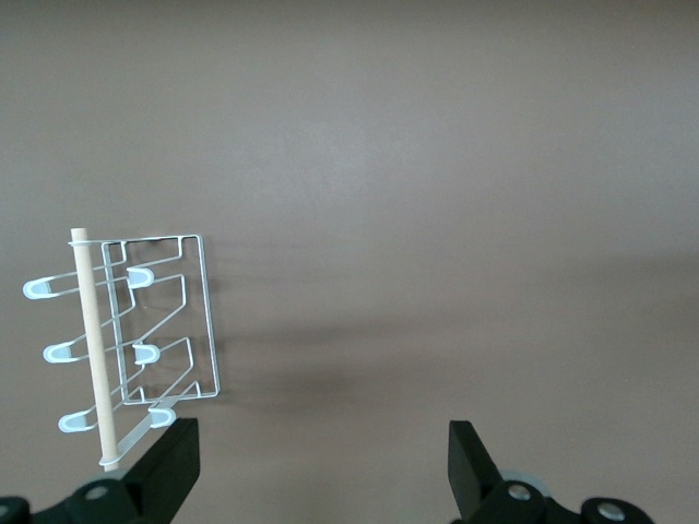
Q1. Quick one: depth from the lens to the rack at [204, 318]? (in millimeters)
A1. Its depth is about 585 mm.

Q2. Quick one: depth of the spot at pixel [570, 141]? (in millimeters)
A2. Its depth is about 576 mm.

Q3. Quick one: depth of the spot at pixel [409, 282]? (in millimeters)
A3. Its depth is about 590 mm.

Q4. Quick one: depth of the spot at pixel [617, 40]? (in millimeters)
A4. Its depth is about 564 mm.

